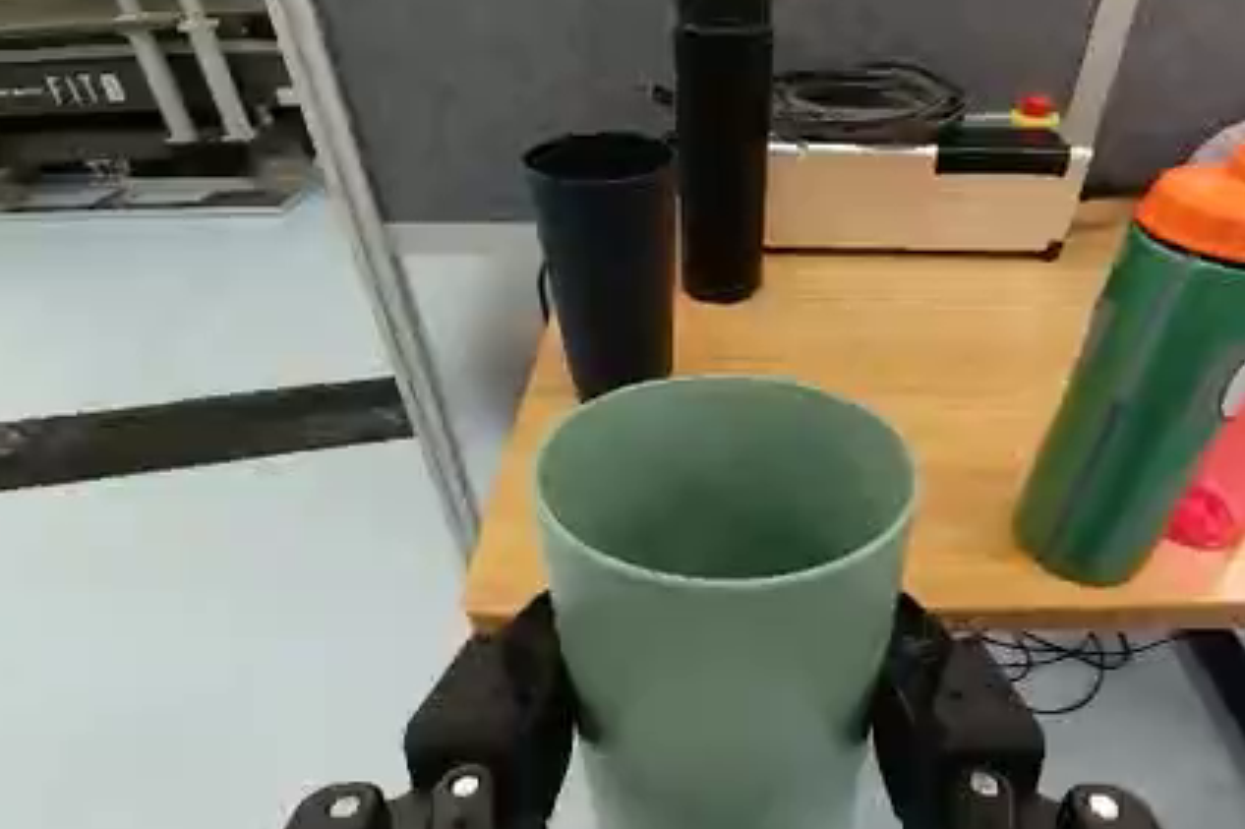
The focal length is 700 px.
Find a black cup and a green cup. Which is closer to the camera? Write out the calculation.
Black cup: at (600, 184), depth ≈ 37.8 cm
Green cup: at (724, 517), depth ≈ 19.2 cm
Depths: 19.2 < 37.8
Closer to the camera: green cup
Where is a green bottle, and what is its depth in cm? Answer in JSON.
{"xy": [1211, 275], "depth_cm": 27.3}
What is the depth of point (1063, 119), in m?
0.81
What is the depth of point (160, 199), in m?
2.56
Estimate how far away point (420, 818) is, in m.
0.12
